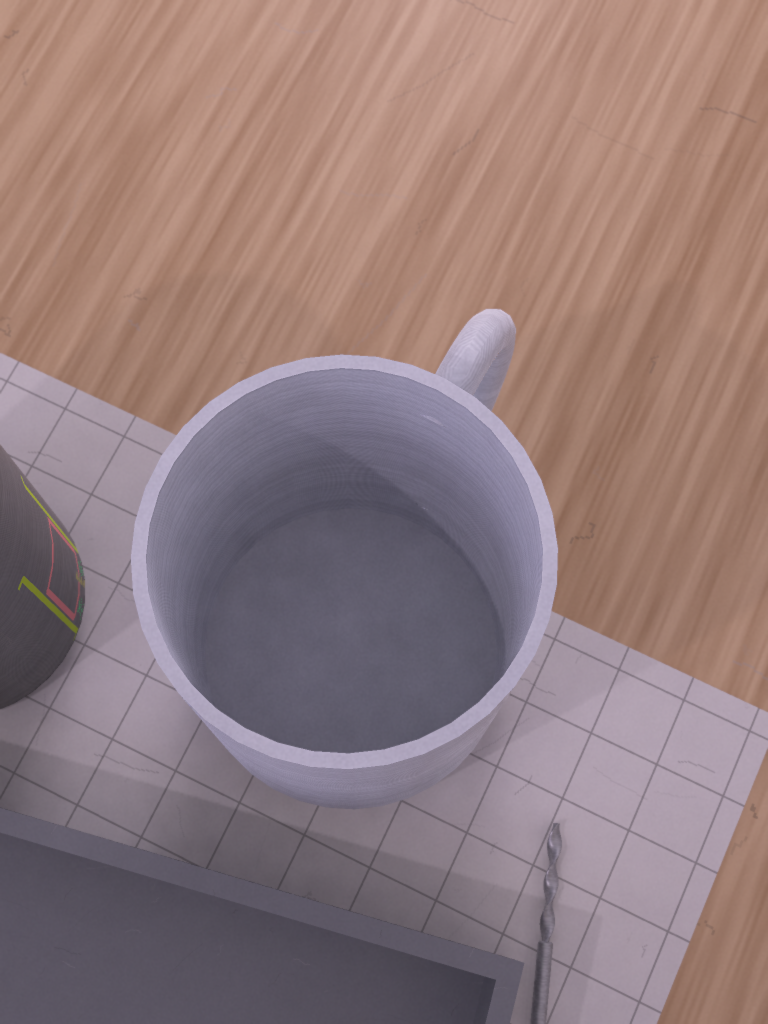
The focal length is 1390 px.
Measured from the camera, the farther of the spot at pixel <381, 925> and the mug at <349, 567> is the mug at <349, 567>.
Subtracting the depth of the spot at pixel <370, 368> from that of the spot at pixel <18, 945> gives 3 inches.
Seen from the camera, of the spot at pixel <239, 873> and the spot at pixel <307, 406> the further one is the spot at pixel <239, 873>.
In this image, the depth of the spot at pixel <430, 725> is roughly 15 inches.
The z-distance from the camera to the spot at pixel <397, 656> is 15 inches.
